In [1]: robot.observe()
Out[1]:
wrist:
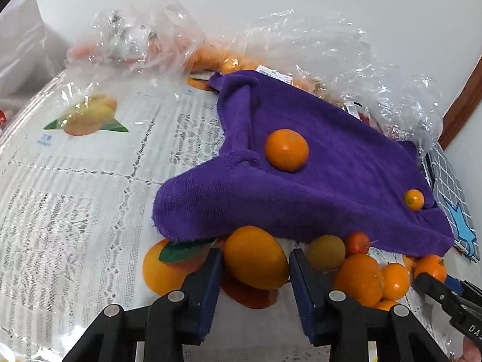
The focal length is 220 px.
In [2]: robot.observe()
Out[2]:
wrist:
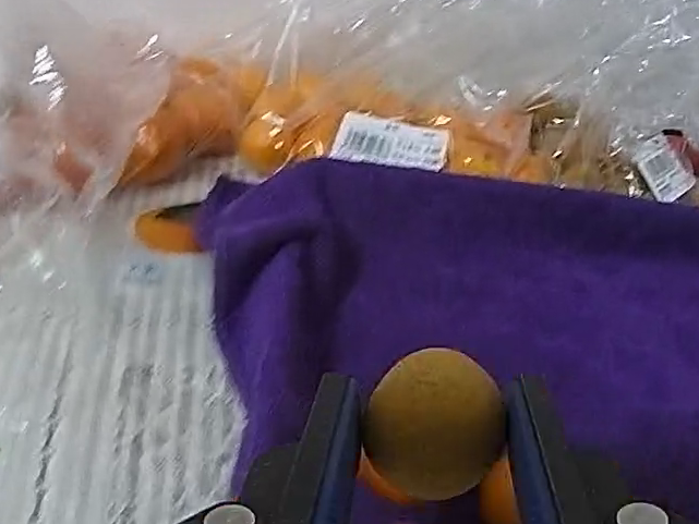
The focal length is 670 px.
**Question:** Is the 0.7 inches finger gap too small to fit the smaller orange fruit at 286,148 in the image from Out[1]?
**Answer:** yes

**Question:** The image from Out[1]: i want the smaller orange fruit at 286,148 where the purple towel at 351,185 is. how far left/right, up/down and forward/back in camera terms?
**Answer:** 3.3 inches to the right, 1.1 inches down and 2.0 inches forward

